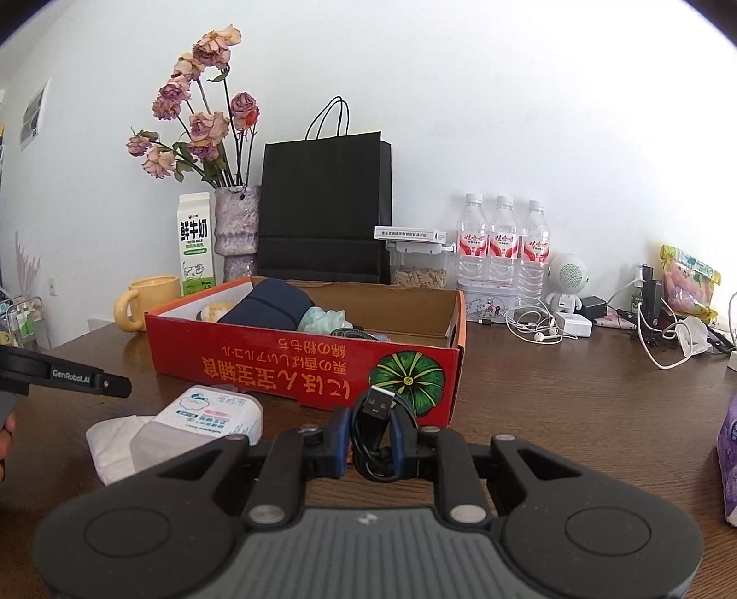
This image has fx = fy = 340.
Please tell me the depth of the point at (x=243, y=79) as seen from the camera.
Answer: 0.657 m.
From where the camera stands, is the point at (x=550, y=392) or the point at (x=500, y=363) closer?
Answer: The point at (x=550, y=392).
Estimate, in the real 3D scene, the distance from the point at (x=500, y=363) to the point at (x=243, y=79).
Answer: 0.878 m.
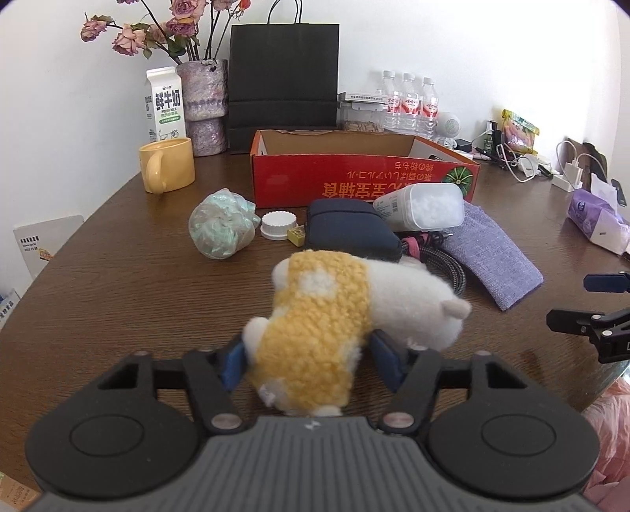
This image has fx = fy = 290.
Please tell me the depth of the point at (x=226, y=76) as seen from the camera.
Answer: 0.574 m.
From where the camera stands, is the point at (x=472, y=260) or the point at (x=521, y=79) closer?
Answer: The point at (x=472, y=260).
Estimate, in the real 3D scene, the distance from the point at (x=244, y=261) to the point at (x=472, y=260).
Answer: 0.215 m.
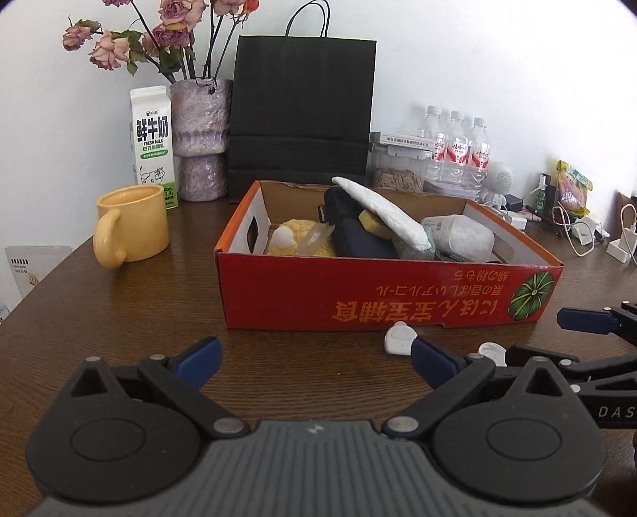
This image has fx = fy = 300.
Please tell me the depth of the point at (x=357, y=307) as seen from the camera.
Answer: 0.228 m.
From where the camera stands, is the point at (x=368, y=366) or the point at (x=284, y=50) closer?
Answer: The point at (x=368, y=366).
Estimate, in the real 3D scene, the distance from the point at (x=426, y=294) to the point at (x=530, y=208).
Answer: 0.701 m.
